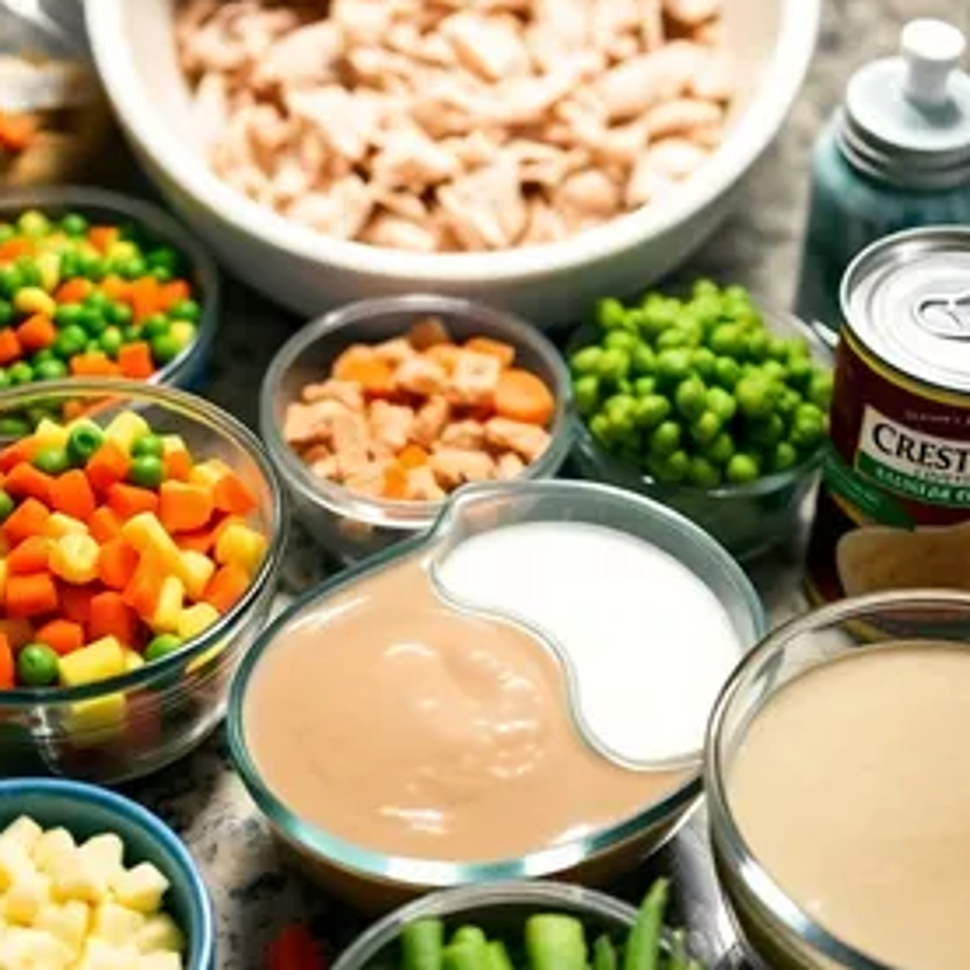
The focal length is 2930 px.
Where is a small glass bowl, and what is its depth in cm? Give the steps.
Location: (551, 859)
Endpoints: (313, 873), (698, 530)
Span in pixels = √((698 - 313)² + (873 - 530)²) = 516 px
True span ≈ 13.6 cm
Distance = focal length · true span / span in pixels = 2930 · 13.6 / 516 = 77.2 cm
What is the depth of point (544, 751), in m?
0.785
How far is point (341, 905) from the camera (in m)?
0.800
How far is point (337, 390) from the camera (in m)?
0.882
